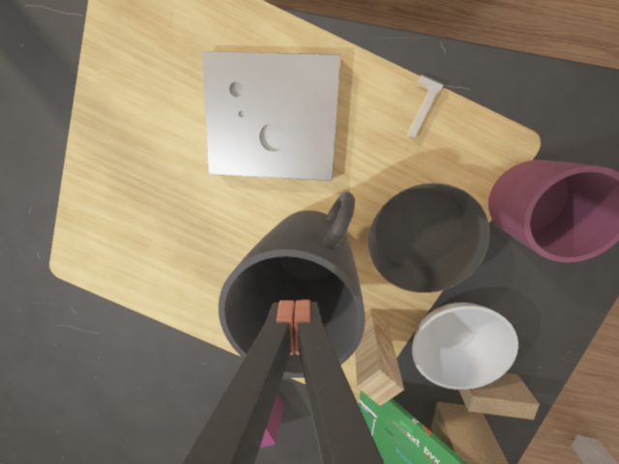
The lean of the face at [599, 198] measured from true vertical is 1°.
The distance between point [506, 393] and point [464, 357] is 5.0 cm.
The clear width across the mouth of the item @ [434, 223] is 10.2 cm.
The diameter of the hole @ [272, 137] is 2.5 cm.
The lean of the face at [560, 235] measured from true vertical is 1°.
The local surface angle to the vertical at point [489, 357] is 31°.
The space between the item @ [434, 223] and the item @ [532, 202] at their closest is 1.5 cm.
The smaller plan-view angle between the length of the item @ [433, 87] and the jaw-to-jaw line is 67°.
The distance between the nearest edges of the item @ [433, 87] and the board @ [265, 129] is 6.4 cm.
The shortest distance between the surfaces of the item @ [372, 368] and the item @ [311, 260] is 5.0 cm.
